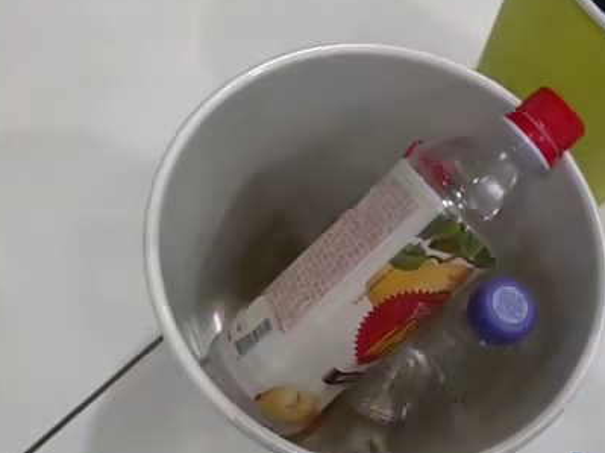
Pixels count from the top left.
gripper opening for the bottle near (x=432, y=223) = 61 mm.
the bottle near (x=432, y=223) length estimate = 204 mm.
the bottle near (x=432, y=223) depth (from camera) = 259 mm.
